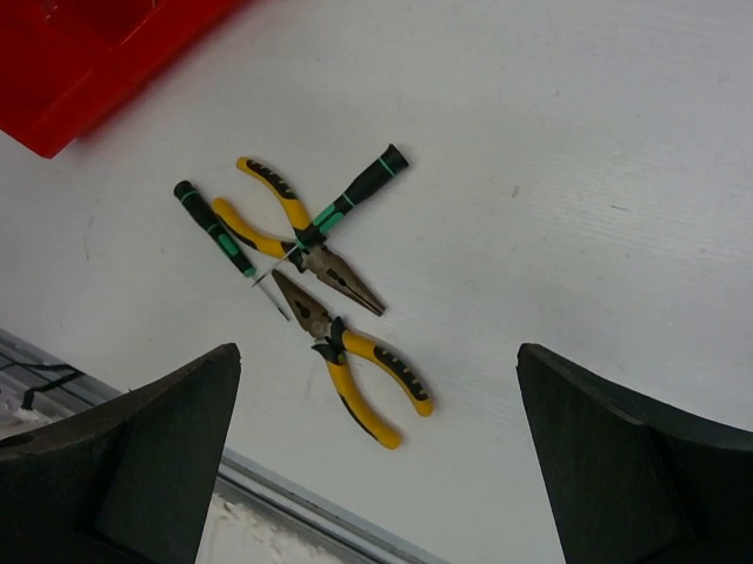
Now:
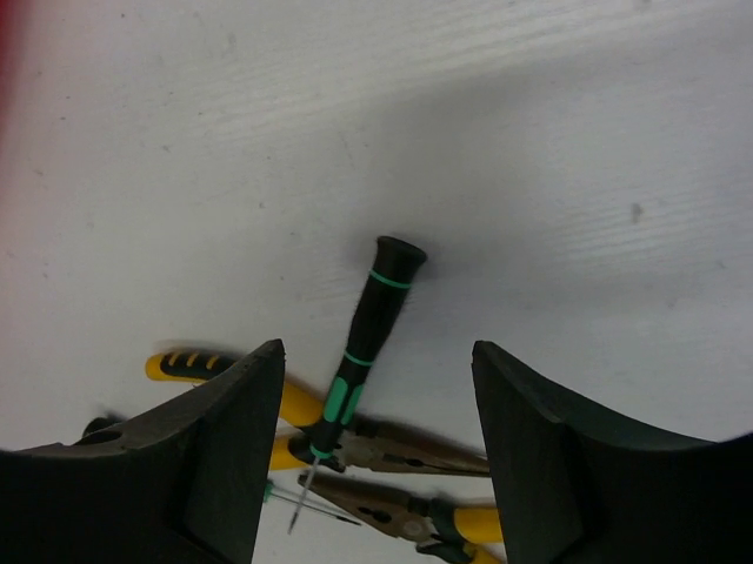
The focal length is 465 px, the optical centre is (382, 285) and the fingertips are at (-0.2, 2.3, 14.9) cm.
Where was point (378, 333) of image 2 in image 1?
[366, 191]
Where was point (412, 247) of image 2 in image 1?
[403, 158]
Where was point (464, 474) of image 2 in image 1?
[363, 303]
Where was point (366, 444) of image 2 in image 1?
[323, 257]
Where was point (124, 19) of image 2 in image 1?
out of view
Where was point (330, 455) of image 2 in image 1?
[301, 250]
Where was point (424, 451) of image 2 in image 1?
[350, 277]
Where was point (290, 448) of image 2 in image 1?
[281, 241]
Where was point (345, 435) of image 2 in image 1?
[316, 247]
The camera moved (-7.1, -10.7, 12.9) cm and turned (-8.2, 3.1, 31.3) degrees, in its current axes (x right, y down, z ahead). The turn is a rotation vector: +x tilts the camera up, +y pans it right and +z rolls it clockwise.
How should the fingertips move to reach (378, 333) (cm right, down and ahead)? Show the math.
In image 1: (366, 191)
Lens distortion: small
Corrected for the turn = (366, 191) rotated by (8.2, -3.1, -31.3) degrees = (274, 152)
Disparity in y = 152 - 333 = -181 px
Pixels from centre = 152 - 285 = -133 px
Depth = (focal length * move down - pixels from centre * move ahead) / disparity = (465 * (-10.7) - (-133) * 12.9) / (-181) = (-4975.5 - (-1715.7)) / (-181) = -3259.8 / (-181) = 18.0 cm
Right of the camera = (x - centre x) * depth / focal length = (378 - 382) * 18.0 / 465 = -0.2 cm
Down from the camera = (y - centre y) * depth / focal length = (333 - 285) * 18.0 / 465 = 1.9 cm
From the fingertips = (right, down, depth) - fingertips = (-0.2, 1.9, 18.0) - (-0.2, 2.3, 14.9) = (0.0, -0.4, 3.1) cm
Between the fingers? no
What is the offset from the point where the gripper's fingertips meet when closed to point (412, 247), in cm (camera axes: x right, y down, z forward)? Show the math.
In image 1: (403, 158)
Lens distortion: small
Corrected for the turn = (403, 158) rotated by (8.2, -3.1, -31.3) degrees = (288, 101)
Disparity in y = 101 - 247 = -146 px
Pixels from centre = 101 - 285 = -184 px
Depth = (focal length * move down - pixels from centre * move ahead) / disparity = (465 * (-10.7) - (-184) * 12.9) / (-146) = (-4975.5 - (-2373.6)) / (-146) = -2601.9 / (-146) = 17.8 cm
Right of the camera = (x - centre x) * depth / focal length = (412 - 382) * 17.8 / 465 = 1.1 cm
Down from the camera = (y - centre y) * depth / focal length = (247 - 285) * 17.8 / 465 = -1.5 cm
From the fingertips = (right, down, depth) - fingertips = (1.1, -1.5, 17.8) - (-0.2, 2.3, 14.9) = (1.3, -3.8, 2.9) cm
Between the fingers? no
